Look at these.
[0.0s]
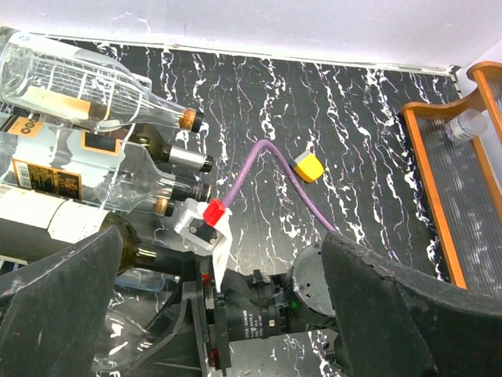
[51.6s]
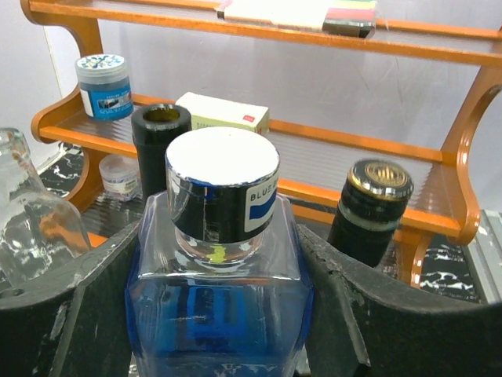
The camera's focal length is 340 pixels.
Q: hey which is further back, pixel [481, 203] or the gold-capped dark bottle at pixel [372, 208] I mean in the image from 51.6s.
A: pixel [481, 203]
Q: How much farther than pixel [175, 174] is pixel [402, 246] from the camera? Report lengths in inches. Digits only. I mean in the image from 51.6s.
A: 15.0
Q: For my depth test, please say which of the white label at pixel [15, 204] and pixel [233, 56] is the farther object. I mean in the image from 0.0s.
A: pixel [233, 56]
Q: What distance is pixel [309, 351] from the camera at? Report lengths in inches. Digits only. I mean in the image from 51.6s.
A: 4.4
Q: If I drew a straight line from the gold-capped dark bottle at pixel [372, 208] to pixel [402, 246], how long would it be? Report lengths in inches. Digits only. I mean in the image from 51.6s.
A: 14.3
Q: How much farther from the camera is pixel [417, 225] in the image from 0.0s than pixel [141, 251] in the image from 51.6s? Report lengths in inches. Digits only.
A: 22.7
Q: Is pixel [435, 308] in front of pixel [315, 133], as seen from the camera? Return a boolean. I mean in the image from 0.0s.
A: True
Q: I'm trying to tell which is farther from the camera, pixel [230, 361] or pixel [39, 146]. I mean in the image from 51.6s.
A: pixel [39, 146]
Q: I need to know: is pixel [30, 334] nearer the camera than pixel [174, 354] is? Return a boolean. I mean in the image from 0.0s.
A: True
